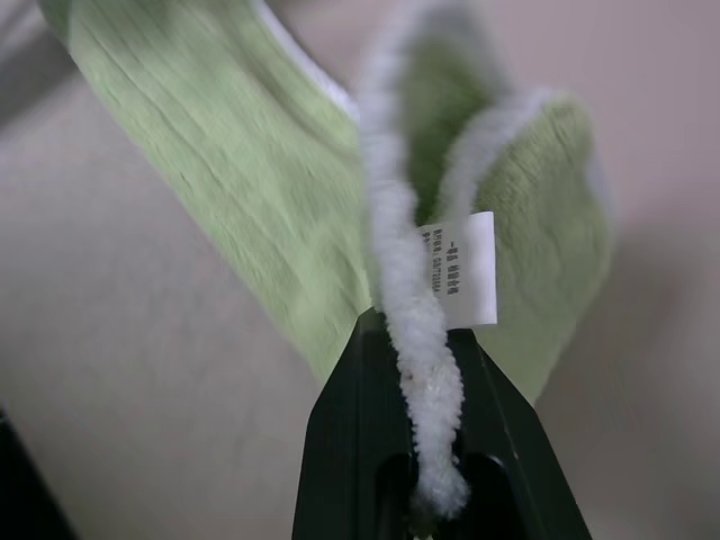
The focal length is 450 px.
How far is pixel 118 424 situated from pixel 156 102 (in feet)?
0.554

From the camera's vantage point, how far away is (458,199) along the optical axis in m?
0.086

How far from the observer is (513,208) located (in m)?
0.098

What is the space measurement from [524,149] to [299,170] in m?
0.137

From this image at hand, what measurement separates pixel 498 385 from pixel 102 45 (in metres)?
0.294

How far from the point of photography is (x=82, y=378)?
0.722 ft

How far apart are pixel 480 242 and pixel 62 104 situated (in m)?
0.299

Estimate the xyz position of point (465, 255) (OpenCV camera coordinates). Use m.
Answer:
(0.019, -0.002, 0.075)

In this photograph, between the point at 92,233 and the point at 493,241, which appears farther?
the point at 92,233

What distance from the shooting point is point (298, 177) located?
213mm

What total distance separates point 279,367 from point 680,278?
0.177 m

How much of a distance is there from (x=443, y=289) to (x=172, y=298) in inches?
7.08

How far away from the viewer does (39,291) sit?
0.237 m

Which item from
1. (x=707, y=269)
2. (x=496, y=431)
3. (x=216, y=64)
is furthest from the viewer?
(x=216, y=64)

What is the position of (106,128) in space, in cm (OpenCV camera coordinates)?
(-14.6, -8.4, 25.9)

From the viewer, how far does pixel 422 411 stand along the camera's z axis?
0.061m

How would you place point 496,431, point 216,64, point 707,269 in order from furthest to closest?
point 216,64
point 707,269
point 496,431

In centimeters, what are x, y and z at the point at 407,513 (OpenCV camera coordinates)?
(0.7, 3.2, 5.9)

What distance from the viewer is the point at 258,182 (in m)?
0.217

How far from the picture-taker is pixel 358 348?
0.228 ft

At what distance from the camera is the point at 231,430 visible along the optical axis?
199mm

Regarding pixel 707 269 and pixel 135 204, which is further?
pixel 135 204

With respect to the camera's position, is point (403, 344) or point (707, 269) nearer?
point (403, 344)
